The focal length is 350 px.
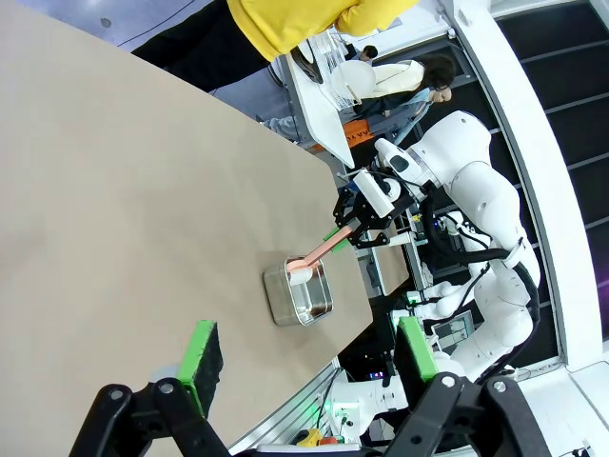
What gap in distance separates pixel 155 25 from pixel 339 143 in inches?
60.03

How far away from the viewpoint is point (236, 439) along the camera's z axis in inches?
16.47

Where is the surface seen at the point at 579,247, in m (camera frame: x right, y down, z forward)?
(3.429, 0.164, 3.337)

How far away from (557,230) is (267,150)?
163.31 inches

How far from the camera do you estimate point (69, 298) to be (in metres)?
0.280

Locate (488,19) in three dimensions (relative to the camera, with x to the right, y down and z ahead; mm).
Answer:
(2443, -2829, 3478)

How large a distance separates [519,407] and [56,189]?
1.311ft

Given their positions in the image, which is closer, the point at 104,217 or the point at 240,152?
the point at 104,217

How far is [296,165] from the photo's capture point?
95.1 centimetres

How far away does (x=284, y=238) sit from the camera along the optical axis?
2.448ft

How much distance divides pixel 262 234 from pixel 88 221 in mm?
370

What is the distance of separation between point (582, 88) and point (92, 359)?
5153 mm

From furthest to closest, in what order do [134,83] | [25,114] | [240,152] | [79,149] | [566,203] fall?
[566,203], [240,152], [134,83], [79,149], [25,114]

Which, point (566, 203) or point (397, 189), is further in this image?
point (566, 203)

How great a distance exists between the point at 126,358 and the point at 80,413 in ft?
0.276

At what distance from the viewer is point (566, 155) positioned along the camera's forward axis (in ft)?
10.920

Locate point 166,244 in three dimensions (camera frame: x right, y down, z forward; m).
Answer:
(-0.180, 0.013, 0.428)

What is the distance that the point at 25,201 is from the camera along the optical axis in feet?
0.843

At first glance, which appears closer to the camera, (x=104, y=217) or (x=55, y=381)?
(x=55, y=381)

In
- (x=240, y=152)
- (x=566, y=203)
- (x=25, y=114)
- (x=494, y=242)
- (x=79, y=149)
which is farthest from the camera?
(x=566, y=203)

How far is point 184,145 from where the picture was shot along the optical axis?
0.519 m

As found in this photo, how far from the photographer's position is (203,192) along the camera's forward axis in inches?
20.94

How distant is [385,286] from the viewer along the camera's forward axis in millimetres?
2094
